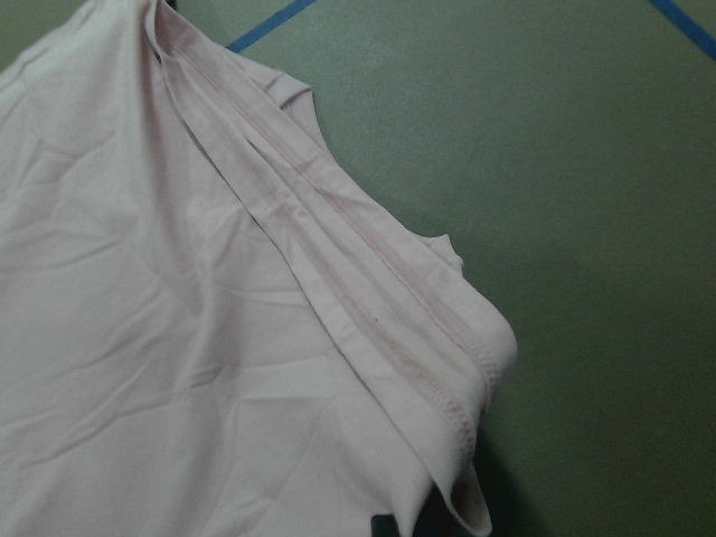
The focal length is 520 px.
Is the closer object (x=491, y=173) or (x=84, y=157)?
(x=491, y=173)

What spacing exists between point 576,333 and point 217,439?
19.8 centimetres

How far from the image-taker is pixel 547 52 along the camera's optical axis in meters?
0.32

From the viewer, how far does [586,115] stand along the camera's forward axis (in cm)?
30.2

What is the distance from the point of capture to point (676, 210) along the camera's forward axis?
0.28 meters

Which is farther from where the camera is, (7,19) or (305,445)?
(7,19)

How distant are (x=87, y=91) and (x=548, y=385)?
1.135ft

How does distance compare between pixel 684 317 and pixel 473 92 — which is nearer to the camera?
pixel 684 317

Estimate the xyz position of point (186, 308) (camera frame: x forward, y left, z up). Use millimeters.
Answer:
(296, 99, -24)

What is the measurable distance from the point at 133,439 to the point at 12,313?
0.12 meters

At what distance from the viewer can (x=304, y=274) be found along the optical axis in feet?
0.92

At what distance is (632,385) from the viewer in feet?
0.86

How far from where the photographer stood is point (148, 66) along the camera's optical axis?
346mm

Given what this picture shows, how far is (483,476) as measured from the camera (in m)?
0.26

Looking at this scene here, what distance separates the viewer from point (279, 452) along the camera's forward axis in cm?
26.4

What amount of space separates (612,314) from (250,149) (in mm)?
225

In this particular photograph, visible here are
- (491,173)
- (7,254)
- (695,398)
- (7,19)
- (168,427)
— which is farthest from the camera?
(7,19)

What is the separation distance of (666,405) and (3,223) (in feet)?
1.32

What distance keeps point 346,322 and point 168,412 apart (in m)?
0.11

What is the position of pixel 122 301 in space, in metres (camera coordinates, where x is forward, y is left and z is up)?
(0.306, 0.140, -0.020)

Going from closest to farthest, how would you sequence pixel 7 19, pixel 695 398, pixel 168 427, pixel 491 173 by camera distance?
1. pixel 695 398
2. pixel 168 427
3. pixel 491 173
4. pixel 7 19

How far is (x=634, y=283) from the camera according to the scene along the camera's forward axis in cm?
27.4

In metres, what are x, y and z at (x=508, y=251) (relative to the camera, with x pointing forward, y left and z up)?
(0.288, -0.083, 0.009)
